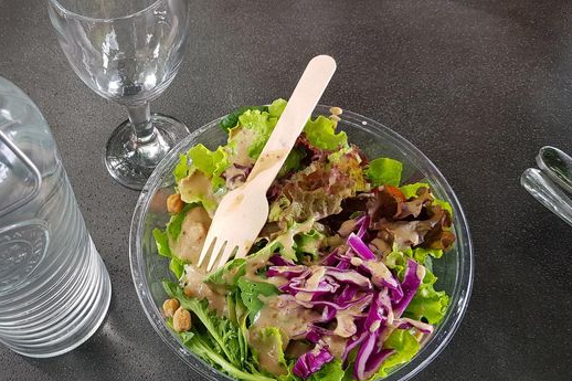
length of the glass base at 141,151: 6.2 cm
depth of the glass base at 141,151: 71.8 cm
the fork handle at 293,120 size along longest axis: 9.3 cm
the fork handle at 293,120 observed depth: 63.3 cm
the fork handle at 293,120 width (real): 1.5 cm
